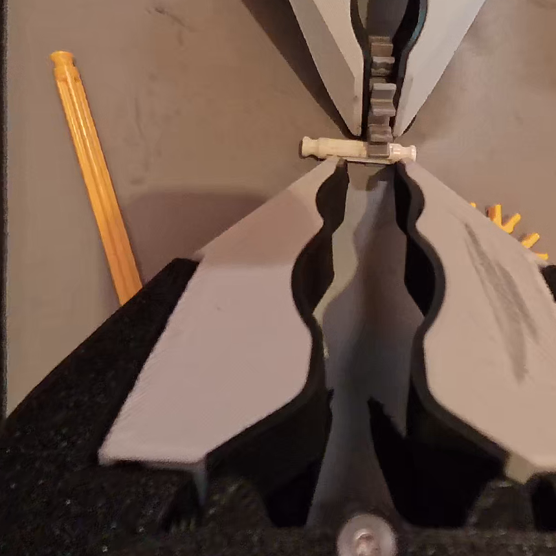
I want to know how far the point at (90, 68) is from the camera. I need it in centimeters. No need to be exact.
Approx. 16 cm.
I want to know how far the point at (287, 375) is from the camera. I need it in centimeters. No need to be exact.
Approx. 8 cm.
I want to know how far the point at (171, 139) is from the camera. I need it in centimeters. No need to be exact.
Approx. 15 cm.
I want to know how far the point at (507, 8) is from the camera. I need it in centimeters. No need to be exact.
Approx. 15 cm.
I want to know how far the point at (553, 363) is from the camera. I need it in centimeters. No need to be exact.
Approx. 7 cm.
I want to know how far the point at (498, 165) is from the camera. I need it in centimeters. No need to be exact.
Approx. 15 cm.
